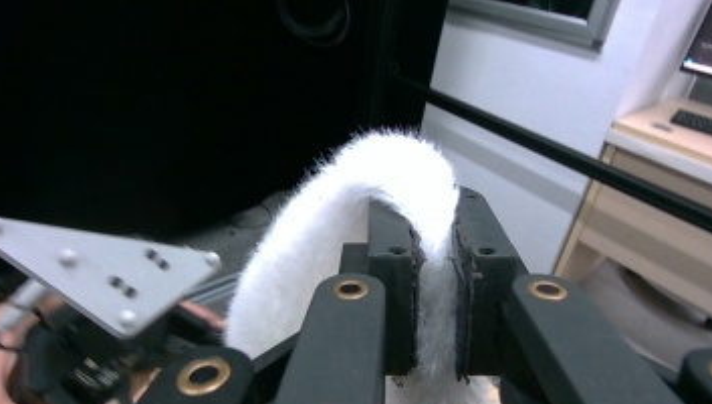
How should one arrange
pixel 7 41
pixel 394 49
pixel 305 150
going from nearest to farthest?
pixel 7 41 → pixel 394 49 → pixel 305 150

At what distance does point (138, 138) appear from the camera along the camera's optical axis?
4.536 ft

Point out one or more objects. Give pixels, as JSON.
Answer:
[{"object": "hat", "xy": [392, 166]}]

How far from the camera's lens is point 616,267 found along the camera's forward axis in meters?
1.83

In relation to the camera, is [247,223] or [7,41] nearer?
[7,41]

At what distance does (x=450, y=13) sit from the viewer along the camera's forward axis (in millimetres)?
1461

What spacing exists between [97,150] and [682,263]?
1.72m

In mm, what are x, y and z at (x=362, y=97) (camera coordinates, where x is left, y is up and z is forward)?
(-23, 354, 1485)

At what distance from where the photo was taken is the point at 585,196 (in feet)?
4.35

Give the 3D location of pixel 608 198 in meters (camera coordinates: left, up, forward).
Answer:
(-0.774, 0.009, 1.292)

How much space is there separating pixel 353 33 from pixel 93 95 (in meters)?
0.81

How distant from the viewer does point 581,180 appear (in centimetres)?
131.4

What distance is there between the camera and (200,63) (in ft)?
4.44

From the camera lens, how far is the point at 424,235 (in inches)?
3.75

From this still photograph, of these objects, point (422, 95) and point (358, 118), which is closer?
point (422, 95)

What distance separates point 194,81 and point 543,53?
3.487 feet

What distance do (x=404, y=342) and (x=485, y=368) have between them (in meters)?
0.02

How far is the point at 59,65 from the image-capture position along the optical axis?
3.738ft
